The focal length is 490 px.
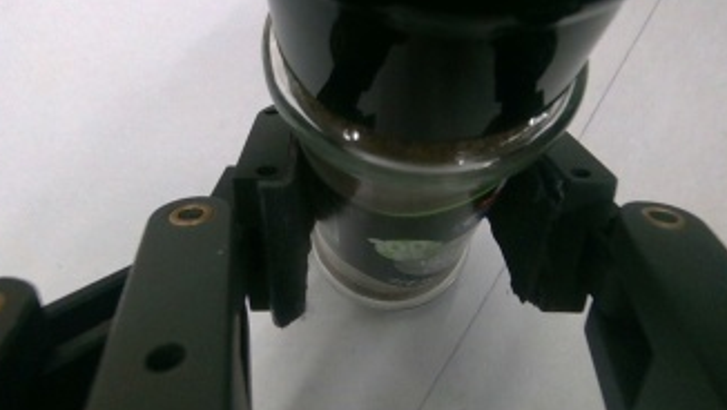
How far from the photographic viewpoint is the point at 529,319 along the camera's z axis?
0.129 meters

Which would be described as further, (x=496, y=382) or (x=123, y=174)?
(x=123, y=174)

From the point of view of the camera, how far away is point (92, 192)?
14.4 cm

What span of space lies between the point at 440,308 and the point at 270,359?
0.151ft

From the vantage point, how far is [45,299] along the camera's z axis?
132mm

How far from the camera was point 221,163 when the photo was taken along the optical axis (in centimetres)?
14.7

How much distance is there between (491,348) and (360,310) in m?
0.036

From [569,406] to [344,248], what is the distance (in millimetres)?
77

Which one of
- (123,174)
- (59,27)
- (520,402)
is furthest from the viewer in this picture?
(59,27)

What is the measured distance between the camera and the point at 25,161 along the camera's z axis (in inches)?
5.81

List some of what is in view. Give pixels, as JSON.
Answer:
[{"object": "small glass jar", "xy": [413, 219]}]

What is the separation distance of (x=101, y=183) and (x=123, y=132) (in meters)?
0.018

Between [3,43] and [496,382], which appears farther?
[3,43]

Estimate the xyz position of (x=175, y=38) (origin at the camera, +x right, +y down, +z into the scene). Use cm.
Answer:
(-6.5, -5.8, 16.6)

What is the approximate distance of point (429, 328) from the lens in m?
0.128

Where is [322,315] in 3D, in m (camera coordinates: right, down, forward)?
(-0.011, 0.029, 0.130)

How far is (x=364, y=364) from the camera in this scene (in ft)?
0.410

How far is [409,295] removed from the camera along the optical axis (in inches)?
4.13
